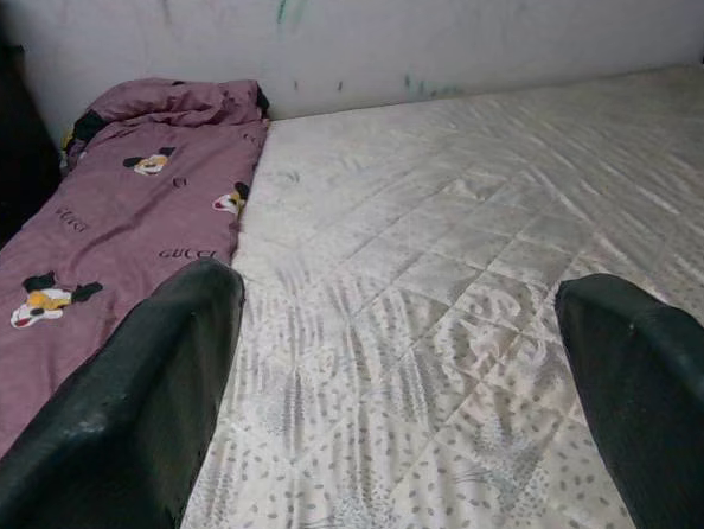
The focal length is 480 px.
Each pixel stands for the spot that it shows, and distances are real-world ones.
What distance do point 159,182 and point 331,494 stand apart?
758 millimetres

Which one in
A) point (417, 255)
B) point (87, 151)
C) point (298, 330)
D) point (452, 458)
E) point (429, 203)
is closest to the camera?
point (452, 458)

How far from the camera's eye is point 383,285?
684 mm

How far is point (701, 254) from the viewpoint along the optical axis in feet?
2.186

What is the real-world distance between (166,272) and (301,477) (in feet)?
1.355

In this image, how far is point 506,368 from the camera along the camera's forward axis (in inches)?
21.23

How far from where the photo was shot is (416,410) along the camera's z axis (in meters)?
0.507

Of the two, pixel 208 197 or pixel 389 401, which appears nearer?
pixel 389 401

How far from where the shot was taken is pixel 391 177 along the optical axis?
3.160 ft

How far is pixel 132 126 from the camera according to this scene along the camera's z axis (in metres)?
1.208

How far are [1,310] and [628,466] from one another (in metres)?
0.849

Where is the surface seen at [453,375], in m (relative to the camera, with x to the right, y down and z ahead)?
(0.114, 0.125, 0.540)

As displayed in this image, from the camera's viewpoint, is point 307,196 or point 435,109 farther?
point 435,109

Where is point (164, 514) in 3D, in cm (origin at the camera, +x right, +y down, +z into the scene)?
(-2.6, 3.5, 6.8)

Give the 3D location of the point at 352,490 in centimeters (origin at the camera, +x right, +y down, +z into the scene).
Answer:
(0.1, 20.9, 44.5)

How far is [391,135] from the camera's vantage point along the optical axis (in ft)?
3.735

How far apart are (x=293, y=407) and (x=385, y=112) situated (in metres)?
0.942

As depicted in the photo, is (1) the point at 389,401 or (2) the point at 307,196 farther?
(2) the point at 307,196

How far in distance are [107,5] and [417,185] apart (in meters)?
0.876

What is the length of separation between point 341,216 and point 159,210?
339mm

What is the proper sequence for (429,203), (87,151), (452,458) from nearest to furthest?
(452,458) → (429,203) → (87,151)

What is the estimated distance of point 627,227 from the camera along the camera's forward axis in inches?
29.05

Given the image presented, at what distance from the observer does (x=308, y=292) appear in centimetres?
69.0
